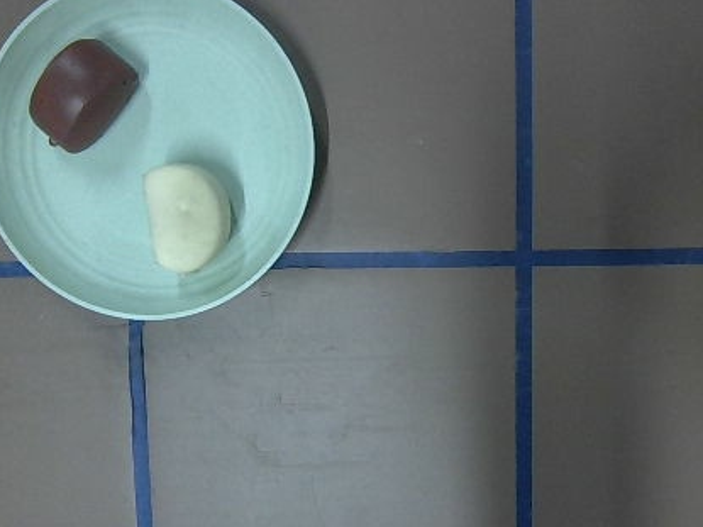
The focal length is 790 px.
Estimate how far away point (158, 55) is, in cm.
47.2
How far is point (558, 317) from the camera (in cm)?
48.1
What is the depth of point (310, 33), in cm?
47.0
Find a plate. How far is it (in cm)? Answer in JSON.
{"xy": [219, 102], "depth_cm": 47.3}
